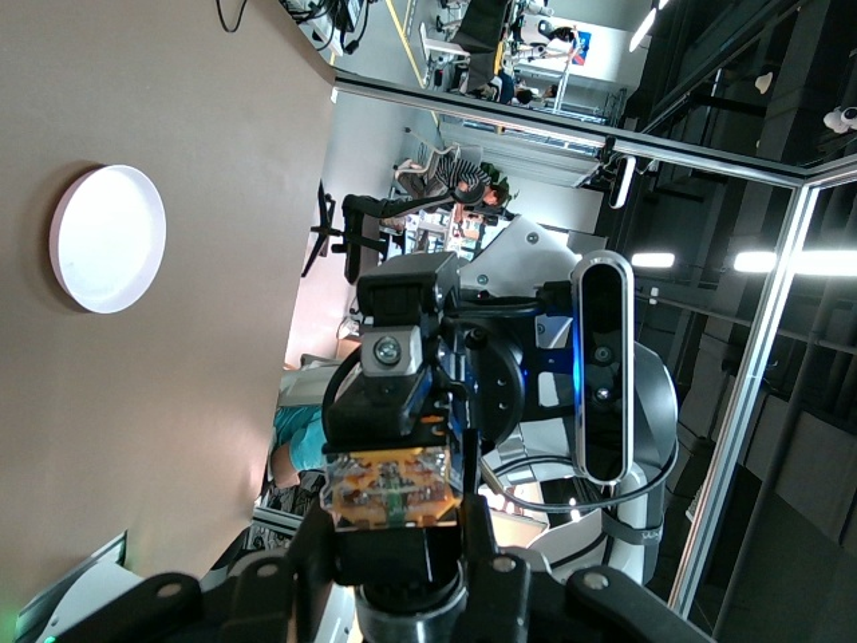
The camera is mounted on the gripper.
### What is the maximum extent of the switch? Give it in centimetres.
3.5

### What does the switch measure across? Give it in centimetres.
2.0

